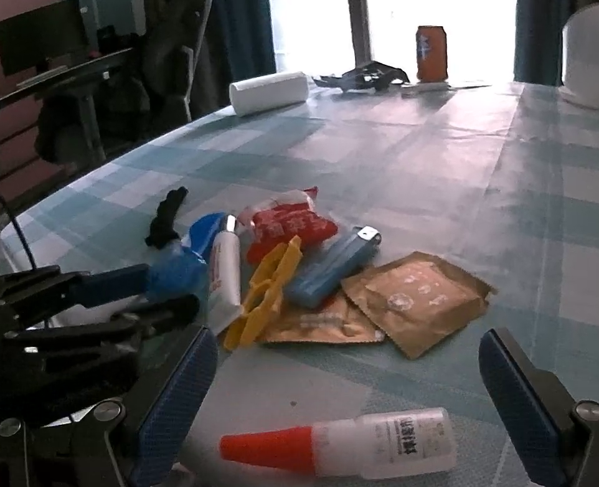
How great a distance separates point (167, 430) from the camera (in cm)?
7.8

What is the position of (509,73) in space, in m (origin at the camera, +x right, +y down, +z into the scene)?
(0.872, -0.723, 1.338)

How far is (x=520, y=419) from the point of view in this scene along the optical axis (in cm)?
6.7

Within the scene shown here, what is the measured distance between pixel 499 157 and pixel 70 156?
1270mm

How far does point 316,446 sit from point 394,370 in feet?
0.193

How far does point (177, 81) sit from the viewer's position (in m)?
1.140

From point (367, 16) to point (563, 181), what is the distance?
1641 millimetres

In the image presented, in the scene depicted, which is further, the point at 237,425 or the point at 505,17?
the point at 505,17

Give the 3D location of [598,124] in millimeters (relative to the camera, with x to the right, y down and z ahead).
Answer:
(399, -160, 385)

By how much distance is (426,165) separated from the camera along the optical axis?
335 millimetres

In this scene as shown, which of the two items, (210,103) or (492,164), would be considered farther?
(210,103)

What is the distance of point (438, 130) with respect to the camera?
0.418m

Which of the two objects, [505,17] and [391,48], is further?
[391,48]

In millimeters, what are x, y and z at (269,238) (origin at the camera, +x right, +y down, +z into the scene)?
(-18, -3, 236)

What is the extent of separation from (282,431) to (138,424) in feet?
0.232

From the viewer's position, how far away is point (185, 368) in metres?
0.093

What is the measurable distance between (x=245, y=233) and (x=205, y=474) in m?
0.159

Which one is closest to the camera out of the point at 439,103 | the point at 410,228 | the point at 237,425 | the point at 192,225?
the point at 237,425

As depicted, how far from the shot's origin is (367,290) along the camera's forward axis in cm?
20.2

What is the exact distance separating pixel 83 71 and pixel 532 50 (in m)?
2.090

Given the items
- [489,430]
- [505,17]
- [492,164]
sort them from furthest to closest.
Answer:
[505,17], [492,164], [489,430]

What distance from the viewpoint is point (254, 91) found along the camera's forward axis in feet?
1.842

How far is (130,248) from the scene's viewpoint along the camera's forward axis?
0.291 meters
